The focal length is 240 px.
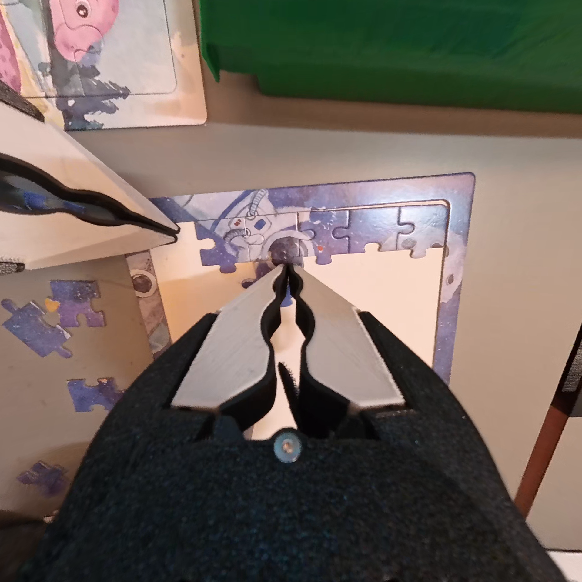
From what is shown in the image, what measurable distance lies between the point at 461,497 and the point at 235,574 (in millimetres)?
40

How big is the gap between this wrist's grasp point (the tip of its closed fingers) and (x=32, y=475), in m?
0.264

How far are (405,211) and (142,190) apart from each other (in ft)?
0.518

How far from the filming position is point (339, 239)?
0.155m

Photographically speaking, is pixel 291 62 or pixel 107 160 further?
pixel 107 160

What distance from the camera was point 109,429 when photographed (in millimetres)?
58

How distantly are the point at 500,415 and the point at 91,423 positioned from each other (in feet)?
1.063

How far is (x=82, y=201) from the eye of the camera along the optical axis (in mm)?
115

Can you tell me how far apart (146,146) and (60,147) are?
4.4cm

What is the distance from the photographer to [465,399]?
196 mm

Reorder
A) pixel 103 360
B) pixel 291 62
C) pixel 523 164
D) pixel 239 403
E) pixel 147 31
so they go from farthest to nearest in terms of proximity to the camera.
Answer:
pixel 103 360
pixel 523 164
pixel 147 31
pixel 291 62
pixel 239 403

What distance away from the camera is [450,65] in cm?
9.3

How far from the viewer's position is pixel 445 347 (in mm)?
181

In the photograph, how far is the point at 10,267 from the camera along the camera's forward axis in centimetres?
9.3

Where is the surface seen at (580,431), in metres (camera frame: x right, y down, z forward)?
(0.251, 0.122, 0.212)

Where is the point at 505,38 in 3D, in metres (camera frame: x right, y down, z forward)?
(0.066, -0.078, 0.075)

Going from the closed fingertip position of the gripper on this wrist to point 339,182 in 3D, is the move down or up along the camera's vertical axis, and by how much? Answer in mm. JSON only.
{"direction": "up", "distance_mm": 49}

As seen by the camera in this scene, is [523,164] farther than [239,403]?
Yes

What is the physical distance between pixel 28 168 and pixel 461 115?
0.688 feet

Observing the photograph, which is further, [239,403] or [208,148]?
[208,148]

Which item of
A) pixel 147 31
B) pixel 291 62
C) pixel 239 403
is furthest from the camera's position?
pixel 147 31

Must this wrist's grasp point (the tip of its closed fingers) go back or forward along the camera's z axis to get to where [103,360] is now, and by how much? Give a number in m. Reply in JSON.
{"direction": "forward", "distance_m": 0.020}

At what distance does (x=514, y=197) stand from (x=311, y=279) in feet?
0.477

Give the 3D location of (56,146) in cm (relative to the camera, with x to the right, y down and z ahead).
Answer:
(-9.5, -5.9, 9.9)

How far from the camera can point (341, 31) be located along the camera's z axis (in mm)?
75

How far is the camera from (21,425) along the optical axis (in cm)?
18.1

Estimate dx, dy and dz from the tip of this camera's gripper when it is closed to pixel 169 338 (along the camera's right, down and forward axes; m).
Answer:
(-0.083, 0.048, 0.016)
